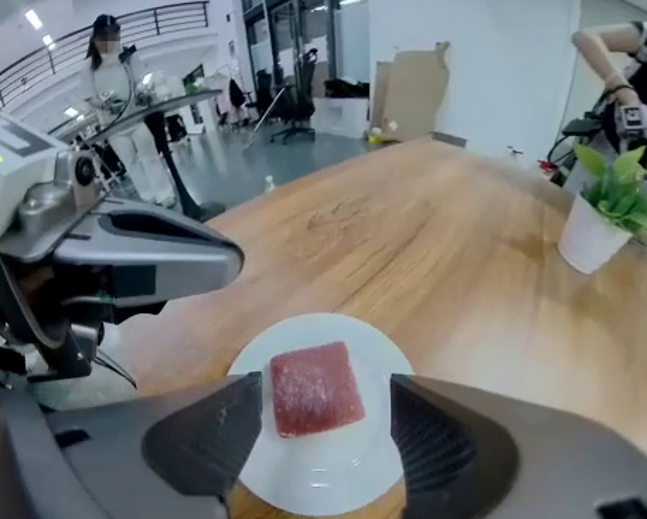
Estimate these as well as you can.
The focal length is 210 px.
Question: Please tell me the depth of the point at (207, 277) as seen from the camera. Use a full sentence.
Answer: In camera coordinates, the point at (207, 277) has a depth of 4.4 inches.

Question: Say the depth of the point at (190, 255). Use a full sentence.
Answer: The range from the camera to the point at (190, 255) is 4.0 inches.

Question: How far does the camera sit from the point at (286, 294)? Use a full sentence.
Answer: In camera coordinates, the point at (286, 294) has a depth of 9.1 inches.

